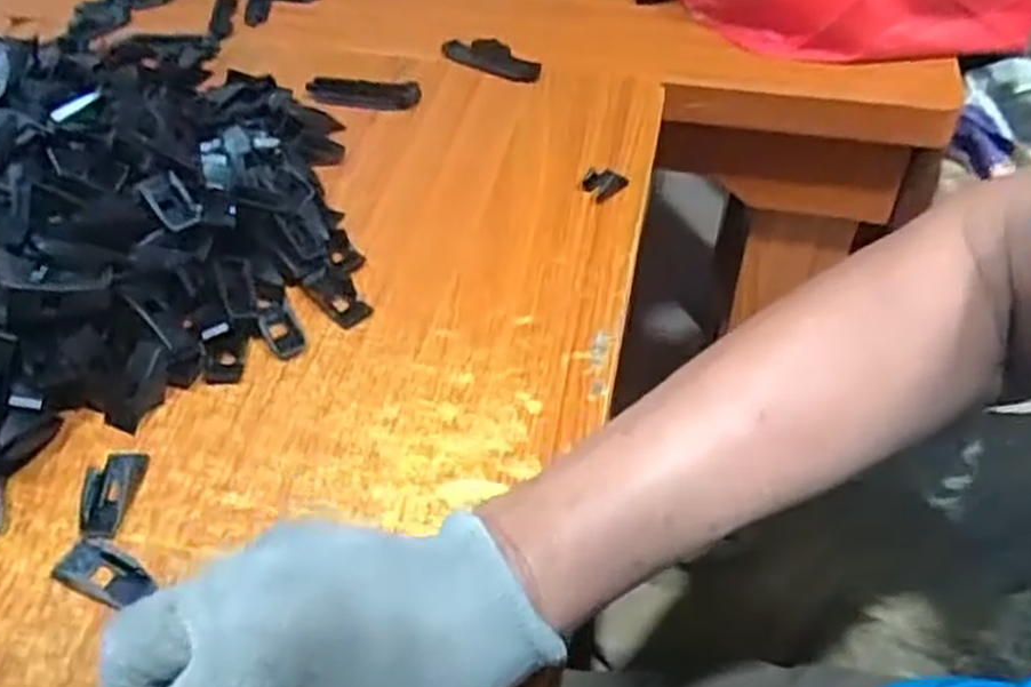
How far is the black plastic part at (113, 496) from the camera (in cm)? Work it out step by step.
Endpoints: (126, 452), (87, 538)
Physical size ~ 4.1 cm
Size in pixels = sqrt((126 - 87)**2 + (538 - 452)**2) = 94 px
Focal length ~ 910 px
Distance = focal length * physical size / size in pixels = 910 * 4.1 / 94 = 39.7 cm
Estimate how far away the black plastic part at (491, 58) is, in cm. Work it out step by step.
Endpoints: (443, 44), (540, 76)
Physical size ~ 7.2 cm
Size in pixels = sqrt((540 - 443)**2 + (76 - 44)**2) = 102 px
Distance = focal length * physical size / size in pixels = 910 * 7.2 / 102 = 64.2 cm
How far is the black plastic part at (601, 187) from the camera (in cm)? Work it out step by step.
Endpoints: (580, 184), (628, 184)
Physical size ~ 2.9 cm
Size in pixels = 628 - 580 = 48 px
Distance = focal length * physical size / size in pixels = 910 * 2.9 / 48 = 55.0 cm
